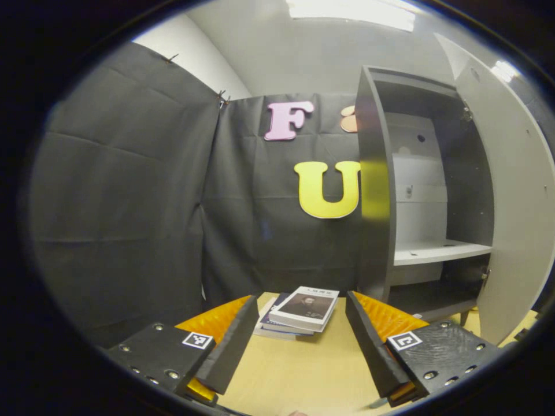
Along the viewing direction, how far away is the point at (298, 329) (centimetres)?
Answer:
46 centimetres
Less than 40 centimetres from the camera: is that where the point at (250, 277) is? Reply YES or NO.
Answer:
NO
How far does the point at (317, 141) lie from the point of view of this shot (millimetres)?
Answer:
990 millimetres
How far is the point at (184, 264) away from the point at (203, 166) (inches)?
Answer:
26 inches
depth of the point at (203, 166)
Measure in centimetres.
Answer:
106 centimetres
